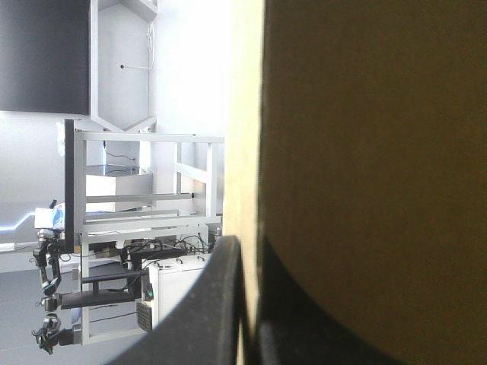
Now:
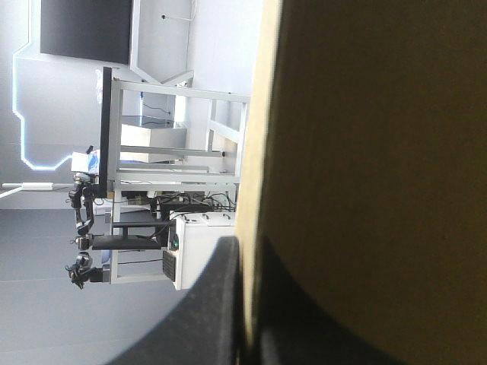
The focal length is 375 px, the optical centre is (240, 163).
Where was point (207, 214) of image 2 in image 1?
[180, 259]
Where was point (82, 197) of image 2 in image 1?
[47, 254]
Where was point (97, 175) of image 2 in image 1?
[62, 230]
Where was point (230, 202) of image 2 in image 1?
[203, 244]
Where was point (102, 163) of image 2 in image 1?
[67, 216]
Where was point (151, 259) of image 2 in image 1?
[124, 313]
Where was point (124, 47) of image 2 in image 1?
[84, 98]
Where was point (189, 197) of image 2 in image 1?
[160, 243]
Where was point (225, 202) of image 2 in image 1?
[198, 244]
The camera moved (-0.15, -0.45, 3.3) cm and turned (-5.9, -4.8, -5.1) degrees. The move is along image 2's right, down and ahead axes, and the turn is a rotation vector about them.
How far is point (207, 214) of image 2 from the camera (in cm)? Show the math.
In image 1: (180, 259)
Lens distortion: small
Without the rotation = (180, 259) rotated by (5.9, 4.8, 5.1) degrees = (206, 214)
Parallax in x = 206 - 207 = -1 px, too small to triangulate
Depth by eye ≈ 290.3 cm
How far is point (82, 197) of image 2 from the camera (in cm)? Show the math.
In image 1: (47, 254)
Lens distortion: small
Without the rotation = (47, 254) rotated by (5.9, 4.8, 5.1) degrees = (83, 196)
Parallax in x = 83 - 82 = 1 px, too small to triangulate
Depth by eye ≈ 268.6 cm
